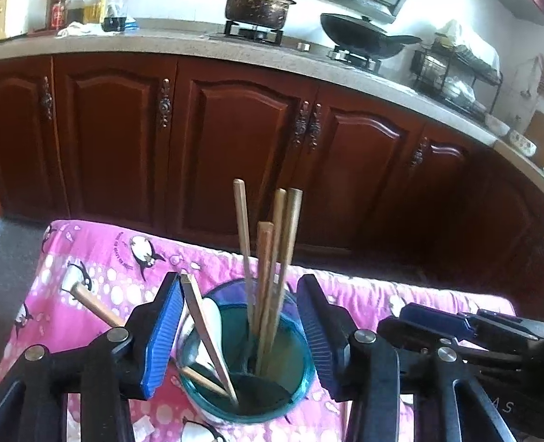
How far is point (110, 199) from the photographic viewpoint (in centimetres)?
91.4

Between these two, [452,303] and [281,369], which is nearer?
[281,369]

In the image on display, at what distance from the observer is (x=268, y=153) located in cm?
87.4

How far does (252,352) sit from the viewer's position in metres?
0.265

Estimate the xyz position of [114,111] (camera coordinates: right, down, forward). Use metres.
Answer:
(-0.459, -0.325, 0.721)

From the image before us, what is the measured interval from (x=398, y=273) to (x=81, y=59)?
151.0cm

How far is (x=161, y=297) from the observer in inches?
3.93

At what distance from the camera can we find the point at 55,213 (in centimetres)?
91.3

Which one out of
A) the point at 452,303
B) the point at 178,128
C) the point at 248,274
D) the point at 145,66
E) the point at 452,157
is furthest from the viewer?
the point at 452,157

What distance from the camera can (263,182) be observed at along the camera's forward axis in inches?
36.97

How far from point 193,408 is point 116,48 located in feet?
2.686

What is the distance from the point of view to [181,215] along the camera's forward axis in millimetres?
990

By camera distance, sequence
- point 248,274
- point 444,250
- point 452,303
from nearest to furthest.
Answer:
point 248,274, point 452,303, point 444,250

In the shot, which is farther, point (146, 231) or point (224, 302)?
point (146, 231)

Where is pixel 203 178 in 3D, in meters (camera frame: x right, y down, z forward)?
(-0.218, -0.137, 0.906)

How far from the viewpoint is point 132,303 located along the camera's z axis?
325mm

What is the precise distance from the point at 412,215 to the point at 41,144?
1416 mm

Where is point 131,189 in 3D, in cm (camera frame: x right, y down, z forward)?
(-47.5, -10.6, 90.1)

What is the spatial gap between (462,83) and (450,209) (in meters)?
0.621

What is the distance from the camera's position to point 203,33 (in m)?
0.825

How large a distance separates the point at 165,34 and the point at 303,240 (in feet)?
2.838

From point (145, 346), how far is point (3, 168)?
1229 millimetres

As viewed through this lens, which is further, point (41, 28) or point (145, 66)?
point (41, 28)
